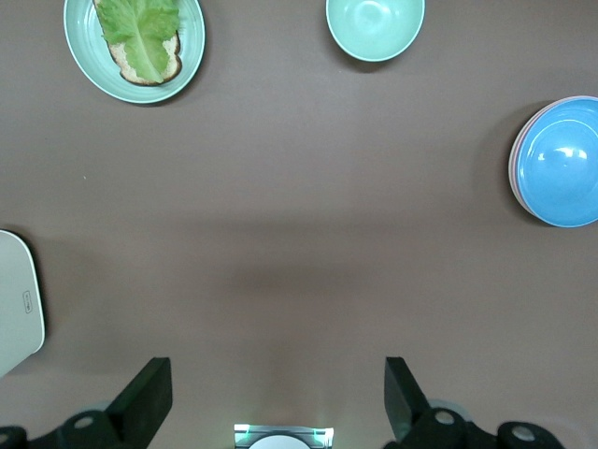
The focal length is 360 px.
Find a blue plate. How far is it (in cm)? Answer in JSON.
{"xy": [562, 161], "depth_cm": 58.3}
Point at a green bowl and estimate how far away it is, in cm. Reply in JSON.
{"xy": [375, 26], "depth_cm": 53.3}
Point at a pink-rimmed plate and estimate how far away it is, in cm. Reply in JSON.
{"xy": [513, 166], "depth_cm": 57.1}
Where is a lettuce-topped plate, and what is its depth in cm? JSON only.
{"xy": [191, 51], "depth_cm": 53.8}
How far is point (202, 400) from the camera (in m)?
0.686
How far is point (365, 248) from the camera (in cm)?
62.0
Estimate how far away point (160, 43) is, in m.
0.523
